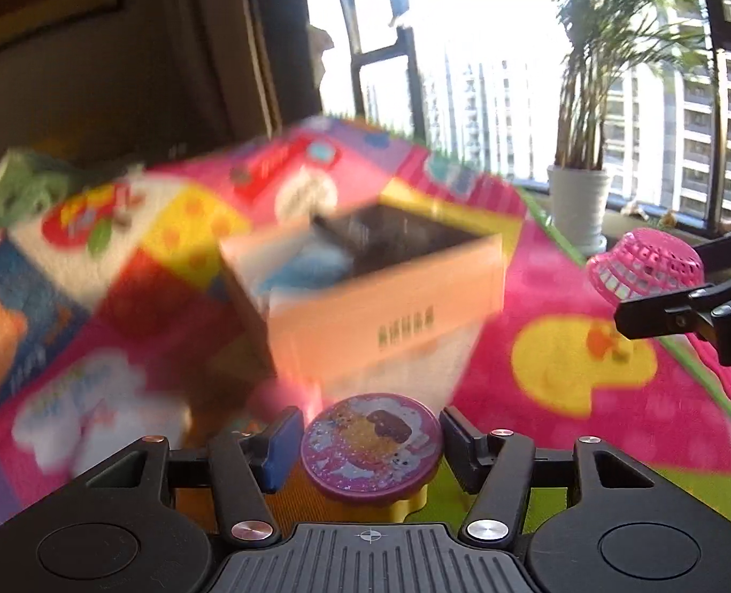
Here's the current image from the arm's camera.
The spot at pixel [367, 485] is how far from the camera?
About 11.2 centimeters.
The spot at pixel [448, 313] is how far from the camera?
About 30.0 centimeters.
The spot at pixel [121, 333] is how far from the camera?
About 37.5 centimeters.
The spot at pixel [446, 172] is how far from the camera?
About 58.4 centimeters.
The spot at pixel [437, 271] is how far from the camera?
About 28.2 centimeters.
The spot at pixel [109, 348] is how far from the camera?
About 35.5 centimeters.
